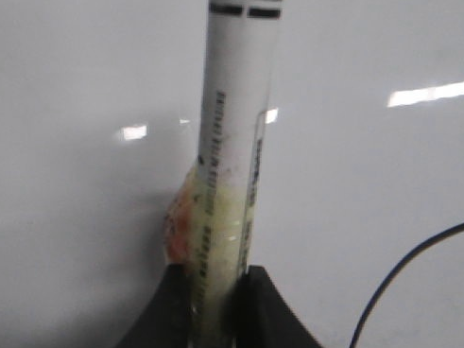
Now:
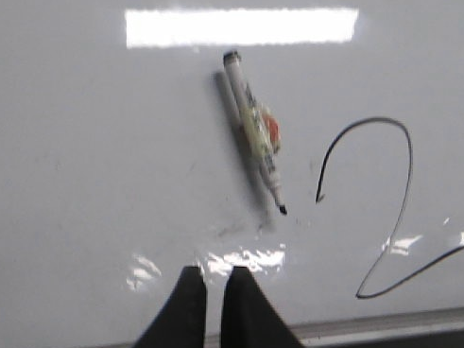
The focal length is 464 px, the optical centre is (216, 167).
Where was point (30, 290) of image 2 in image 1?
out of view
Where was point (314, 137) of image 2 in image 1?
[319, 293]
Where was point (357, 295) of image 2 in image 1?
out of view
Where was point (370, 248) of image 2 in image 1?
out of view
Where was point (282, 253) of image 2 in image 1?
out of view
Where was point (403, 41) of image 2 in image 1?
out of view
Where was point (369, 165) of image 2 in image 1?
[425, 322]
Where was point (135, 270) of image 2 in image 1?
out of view
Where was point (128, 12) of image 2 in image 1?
out of view
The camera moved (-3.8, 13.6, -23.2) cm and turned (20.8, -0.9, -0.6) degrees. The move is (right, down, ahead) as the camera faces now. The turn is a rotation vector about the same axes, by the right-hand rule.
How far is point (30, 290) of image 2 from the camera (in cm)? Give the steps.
In image 1: out of view, so can't triangulate
Estimated depth: about 30.9 cm
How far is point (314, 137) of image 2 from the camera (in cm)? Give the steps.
In image 1: (319, 293)
Lens distortion: small
With the camera's turn undone = (319, 293) rotated by (-20.8, 0.9, 0.6) degrees = (345, 507)
Disparity in y = 507 - 137 = 370 px
Pixels from centre = 507 - 167 = 340 px
Depth = (focal length * move down - pixels from centre * move ahead) / disparity = (464 * 13.6 - 340 * (-23.2)) / 370 = (6310.4 - (-7888)) / 370 = 14198.4 / 370 = 38.4 cm
